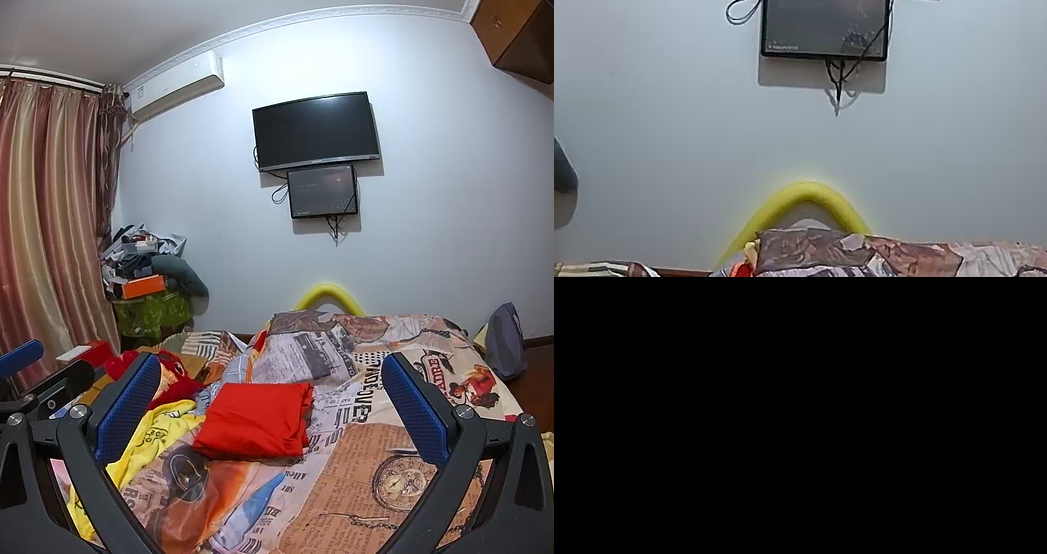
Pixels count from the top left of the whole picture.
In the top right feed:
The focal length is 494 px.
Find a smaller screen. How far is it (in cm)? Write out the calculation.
Position in the image: (826, 13)
Edge pixels: (761, 14), (889, 18)
Size in the image = √((889 - 761)² + (18 - 14)²) = 128 px
Actual size ≈ 39.5 cm
Distance from the camera = focal length · actual size / size in the image = 494 · 39.5 / 128 = 152.4 cm
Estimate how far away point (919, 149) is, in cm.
164.0
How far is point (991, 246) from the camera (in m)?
1.000
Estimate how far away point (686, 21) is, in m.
1.515
